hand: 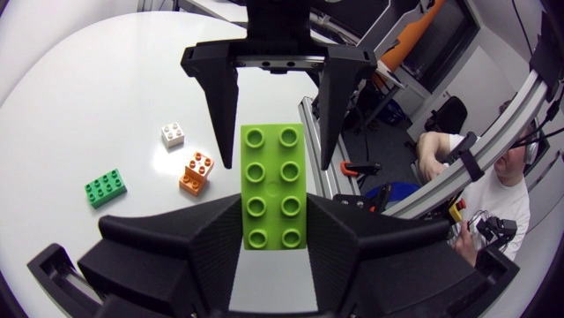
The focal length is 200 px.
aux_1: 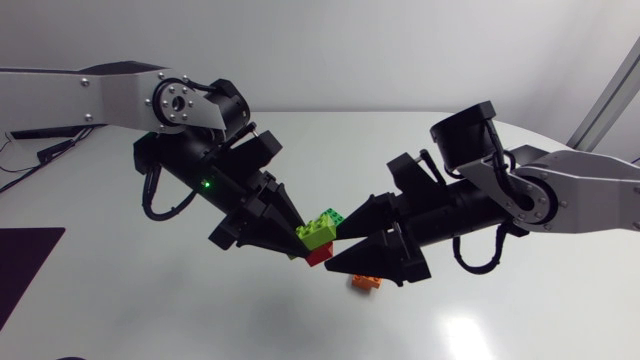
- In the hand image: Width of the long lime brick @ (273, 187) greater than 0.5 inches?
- yes
